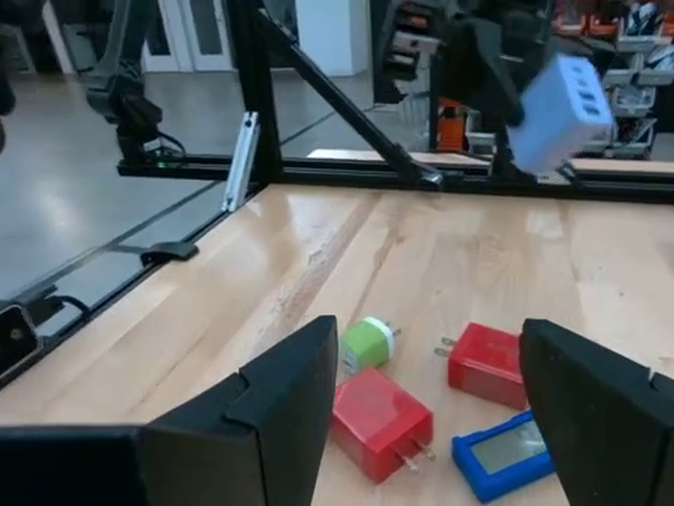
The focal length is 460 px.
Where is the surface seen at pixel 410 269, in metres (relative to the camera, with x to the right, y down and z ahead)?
(0.075, 0.016, 0.454)

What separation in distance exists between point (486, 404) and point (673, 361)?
14.7cm

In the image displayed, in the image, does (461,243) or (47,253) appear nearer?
(461,243)

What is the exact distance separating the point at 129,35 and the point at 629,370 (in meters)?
0.797

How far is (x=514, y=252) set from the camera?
1.530 ft

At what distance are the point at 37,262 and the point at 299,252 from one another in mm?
2393

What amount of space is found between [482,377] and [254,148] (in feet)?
1.600

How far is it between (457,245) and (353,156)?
33.3 cm

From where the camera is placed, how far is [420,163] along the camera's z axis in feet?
2.079

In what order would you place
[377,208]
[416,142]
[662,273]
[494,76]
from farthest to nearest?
[416,142], [377,208], [662,273], [494,76]

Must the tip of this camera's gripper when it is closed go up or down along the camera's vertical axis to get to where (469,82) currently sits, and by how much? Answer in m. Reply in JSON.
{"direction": "up", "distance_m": 0.139}

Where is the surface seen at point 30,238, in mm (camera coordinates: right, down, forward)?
(-1689, -81, 2676)

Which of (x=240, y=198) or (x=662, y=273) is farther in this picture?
(x=240, y=198)

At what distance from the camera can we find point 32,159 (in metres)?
4.073

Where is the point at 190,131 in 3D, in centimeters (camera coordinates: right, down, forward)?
(-110.9, -92.8, 359.3)

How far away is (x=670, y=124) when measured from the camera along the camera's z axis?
9.668 ft

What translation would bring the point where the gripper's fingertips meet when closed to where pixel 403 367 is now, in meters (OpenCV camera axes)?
(0.028, 0.065, 0.224)

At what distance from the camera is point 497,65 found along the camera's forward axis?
0.955 feet

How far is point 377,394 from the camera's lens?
0.278 meters

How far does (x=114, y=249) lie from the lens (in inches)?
95.13

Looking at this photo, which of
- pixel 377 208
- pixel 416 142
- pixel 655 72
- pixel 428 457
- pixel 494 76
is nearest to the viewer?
pixel 428 457

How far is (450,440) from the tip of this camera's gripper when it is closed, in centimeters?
19.7

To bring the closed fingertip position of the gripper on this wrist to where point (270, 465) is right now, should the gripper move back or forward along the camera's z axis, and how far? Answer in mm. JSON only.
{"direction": "back", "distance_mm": 43}

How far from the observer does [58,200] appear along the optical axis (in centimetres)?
316.3

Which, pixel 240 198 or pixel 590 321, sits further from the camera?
pixel 240 198

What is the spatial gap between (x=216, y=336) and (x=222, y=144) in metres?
3.027

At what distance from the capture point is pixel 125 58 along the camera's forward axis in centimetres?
70.8
